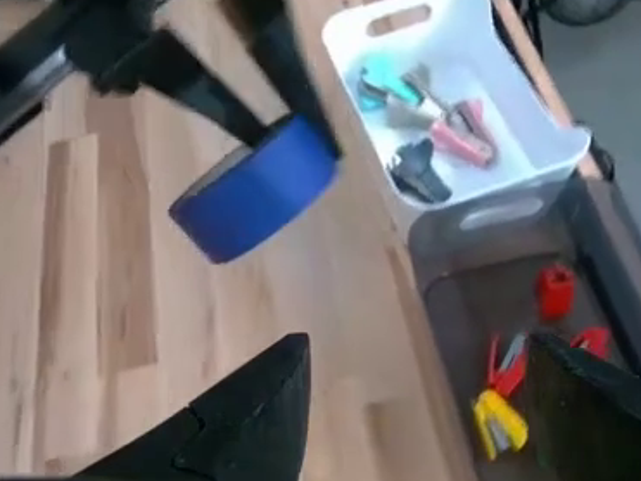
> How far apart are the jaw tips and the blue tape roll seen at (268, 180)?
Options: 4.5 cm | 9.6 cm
9.6 cm
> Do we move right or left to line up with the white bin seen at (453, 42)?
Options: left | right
right
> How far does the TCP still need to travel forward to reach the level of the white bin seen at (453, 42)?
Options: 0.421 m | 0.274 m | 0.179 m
0.421 m
